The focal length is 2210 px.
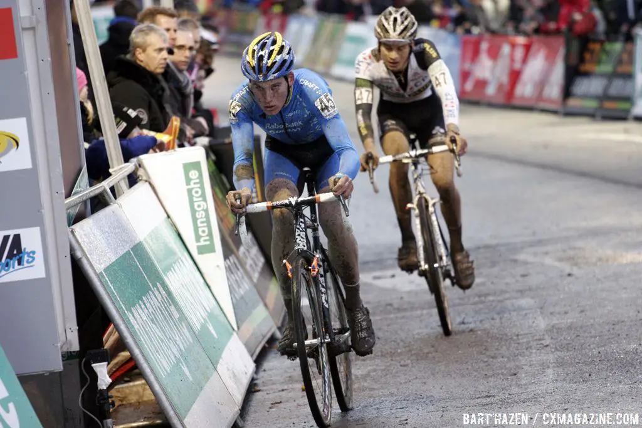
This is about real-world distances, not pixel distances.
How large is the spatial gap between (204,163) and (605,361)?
10.6 feet

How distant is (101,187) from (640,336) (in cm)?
448

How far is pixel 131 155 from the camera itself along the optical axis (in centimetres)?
1587

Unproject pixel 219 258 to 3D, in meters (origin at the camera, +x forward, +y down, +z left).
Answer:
(15.42, 0.31, 0.71)

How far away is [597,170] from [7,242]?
21214 mm

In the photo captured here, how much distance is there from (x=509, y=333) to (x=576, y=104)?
90.2ft

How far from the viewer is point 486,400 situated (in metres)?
12.7

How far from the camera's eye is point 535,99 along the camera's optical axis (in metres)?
45.7

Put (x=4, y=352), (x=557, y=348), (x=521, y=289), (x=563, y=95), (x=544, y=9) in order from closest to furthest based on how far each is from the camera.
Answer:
(x=4, y=352) → (x=557, y=348) → (x=521, y=289) → (x=563, y=95) → (x=544, y=9)

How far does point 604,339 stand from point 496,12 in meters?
43.2

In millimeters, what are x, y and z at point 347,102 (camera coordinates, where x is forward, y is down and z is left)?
(50750, -2560, -597)

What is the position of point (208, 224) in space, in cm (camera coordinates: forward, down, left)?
(1537, 7, 78)

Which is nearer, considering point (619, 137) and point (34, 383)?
point (34, 383)

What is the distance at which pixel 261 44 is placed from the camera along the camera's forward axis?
1226 centimetres

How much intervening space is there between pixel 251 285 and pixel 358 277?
4.53 m

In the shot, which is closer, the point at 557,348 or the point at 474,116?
the point at 557,348

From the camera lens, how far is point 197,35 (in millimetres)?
23297

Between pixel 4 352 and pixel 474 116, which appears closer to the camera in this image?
pixel 4 352

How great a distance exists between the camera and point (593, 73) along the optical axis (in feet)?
138

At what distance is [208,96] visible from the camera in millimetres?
53875

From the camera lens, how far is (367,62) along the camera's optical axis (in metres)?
17.7

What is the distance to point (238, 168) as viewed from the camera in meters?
12.8

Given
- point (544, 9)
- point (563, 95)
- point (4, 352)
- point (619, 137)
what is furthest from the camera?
point (544, 9)
